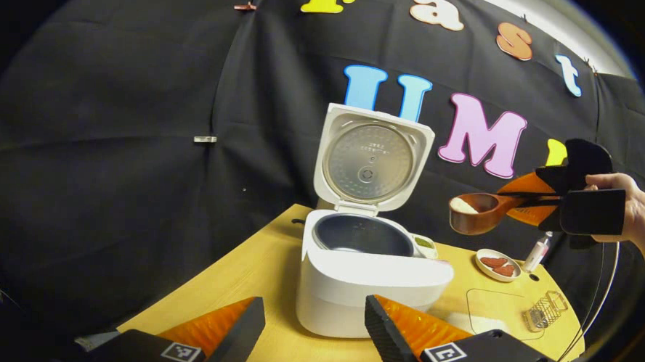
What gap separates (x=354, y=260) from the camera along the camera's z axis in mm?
291

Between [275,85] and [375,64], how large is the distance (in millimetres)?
388

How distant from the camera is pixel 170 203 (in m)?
0.739

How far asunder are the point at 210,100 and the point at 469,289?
3.748 ft

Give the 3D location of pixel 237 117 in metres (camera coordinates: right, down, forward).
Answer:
(-0.339, -0.299, 0.866)

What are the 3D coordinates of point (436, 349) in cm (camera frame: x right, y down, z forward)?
(4.7, 7.5, 6.0)

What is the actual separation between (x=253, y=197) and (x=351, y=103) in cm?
58.0

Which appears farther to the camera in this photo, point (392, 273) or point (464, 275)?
point (464, 275)

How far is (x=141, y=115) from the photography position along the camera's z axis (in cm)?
53.4

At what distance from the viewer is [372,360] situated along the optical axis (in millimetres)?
260

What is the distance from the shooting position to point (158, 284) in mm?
698

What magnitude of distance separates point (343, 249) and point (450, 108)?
65.5cm

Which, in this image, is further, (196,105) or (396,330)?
(196,105)

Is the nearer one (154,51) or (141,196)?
(154,51)

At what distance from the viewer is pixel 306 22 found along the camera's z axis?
74.5 cm

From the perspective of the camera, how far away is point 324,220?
0.478 meters

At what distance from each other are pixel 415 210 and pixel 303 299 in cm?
63.4

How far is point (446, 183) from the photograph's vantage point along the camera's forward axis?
29.78 inches

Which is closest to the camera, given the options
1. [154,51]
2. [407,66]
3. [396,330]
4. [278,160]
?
[396,330]

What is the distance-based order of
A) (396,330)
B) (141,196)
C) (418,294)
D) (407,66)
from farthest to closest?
(407,66) > (141,196) > (418,294) > (396,330)

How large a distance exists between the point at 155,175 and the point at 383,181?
28.63 inches

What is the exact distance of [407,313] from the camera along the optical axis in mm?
107

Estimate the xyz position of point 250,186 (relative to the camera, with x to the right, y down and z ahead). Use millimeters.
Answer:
(-302, 25, 936)
